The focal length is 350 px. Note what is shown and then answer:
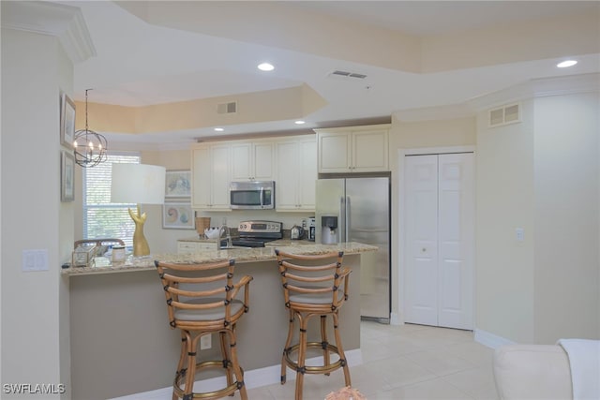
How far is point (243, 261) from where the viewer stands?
2.42m

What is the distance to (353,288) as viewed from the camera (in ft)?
9.80

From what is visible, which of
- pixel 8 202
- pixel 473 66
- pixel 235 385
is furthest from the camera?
pixel 473 66

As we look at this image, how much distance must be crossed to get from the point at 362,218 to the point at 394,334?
1.30 metres

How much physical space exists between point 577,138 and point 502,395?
105 inches

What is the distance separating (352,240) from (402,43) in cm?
219

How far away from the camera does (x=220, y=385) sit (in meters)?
2.51

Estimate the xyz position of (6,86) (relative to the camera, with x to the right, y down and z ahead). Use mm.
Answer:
(-1506, -581, 1769)

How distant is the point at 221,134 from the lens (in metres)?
5.26

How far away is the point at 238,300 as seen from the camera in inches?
99.5

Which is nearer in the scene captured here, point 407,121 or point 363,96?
point 363,96

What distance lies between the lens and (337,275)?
2.37 m

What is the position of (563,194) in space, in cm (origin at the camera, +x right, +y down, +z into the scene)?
(228, -5, 298)

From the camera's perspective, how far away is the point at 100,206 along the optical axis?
534 centimetres

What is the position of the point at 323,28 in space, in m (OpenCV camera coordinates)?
(0.17, -1.20, 2.41)

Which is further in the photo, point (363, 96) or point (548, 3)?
point (363, 96)

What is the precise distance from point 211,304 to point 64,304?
33.8 inches

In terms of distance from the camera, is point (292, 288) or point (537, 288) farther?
point (537, 288)

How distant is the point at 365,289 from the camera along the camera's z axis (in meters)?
4.04

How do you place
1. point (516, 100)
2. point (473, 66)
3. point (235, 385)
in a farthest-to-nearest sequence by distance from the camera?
point (516, 100) → point (473, 66) → point (235, 385)

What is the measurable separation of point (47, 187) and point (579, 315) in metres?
4.05

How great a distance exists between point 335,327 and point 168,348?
1176 millimetres

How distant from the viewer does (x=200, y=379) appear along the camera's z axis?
8.09 feet
